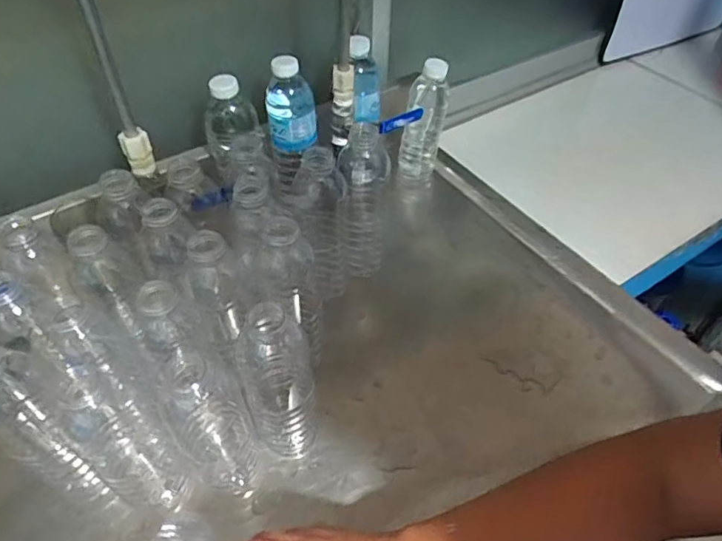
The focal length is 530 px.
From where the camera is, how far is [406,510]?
0.50 meters

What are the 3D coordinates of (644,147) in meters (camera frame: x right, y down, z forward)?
(0.601, -0.260, 1.122)

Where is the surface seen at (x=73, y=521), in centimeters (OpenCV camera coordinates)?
(-26.5, 23.2, 48.9)

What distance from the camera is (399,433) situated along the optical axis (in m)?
0.55

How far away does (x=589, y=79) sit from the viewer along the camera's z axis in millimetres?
1097

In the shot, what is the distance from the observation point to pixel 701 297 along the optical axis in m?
1.47

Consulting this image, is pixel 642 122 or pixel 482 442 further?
pixel 642 122

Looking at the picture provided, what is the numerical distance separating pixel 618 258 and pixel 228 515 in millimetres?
1166

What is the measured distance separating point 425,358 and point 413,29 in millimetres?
683

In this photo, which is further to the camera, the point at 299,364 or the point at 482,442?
the point at 482,442

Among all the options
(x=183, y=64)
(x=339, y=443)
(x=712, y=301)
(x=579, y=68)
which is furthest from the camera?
(x=712, y=301)

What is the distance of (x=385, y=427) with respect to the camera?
55.4cm

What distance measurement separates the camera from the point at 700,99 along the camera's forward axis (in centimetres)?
114.1

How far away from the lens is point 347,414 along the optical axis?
560 millimetres

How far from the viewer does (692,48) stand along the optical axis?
1.21 meters

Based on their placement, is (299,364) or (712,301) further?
(712,301)

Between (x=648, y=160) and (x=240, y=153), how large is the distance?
3.129 feet

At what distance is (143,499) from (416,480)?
25.9cm

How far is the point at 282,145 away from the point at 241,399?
32.4 cm

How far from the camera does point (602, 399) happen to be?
0.57 metres

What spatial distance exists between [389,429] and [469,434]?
0.08 m

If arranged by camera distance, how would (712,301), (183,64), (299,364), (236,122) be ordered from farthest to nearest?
(712,301), (183,64), (236,122), (299,364)

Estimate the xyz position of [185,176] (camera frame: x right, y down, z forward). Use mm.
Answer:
(-166, -89, 506)
